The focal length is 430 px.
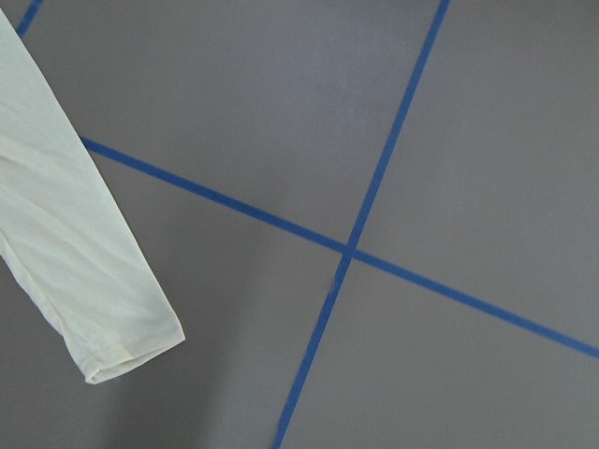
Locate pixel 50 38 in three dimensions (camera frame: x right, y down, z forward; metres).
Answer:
(-0.260, -0.192, 0.448)

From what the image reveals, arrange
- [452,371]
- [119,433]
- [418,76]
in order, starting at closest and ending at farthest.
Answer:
[119,433], [452,371], [418,76]

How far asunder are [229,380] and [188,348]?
0.05 meters

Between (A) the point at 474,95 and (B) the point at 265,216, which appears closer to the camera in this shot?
(B) the point at 265,216

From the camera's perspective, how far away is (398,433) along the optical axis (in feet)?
1.38

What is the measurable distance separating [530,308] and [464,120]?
0.21 m

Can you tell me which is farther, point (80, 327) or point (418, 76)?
point (418, 76)

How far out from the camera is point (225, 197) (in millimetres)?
439

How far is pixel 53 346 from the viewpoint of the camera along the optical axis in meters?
0.41

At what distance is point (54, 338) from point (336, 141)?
337mm

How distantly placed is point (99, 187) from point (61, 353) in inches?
6.37

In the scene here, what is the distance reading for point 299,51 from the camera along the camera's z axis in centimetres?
46.6

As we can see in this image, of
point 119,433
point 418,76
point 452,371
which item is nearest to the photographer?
point 119,433

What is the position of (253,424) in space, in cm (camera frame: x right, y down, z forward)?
(-4.5, 19.1, 41.2)

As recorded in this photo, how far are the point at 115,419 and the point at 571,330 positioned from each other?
0.46 m

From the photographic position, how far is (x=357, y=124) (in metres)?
0.46

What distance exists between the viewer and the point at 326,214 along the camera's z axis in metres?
0.44

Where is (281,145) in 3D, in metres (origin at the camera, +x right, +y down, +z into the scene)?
(-0.020, -0.081, 0.451)

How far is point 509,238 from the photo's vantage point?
0.46 m

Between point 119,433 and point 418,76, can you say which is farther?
point 418,76

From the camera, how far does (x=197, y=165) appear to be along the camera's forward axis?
17.37 inches

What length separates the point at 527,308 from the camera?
44.7 centimetres

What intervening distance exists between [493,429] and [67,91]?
54.8 centimetres
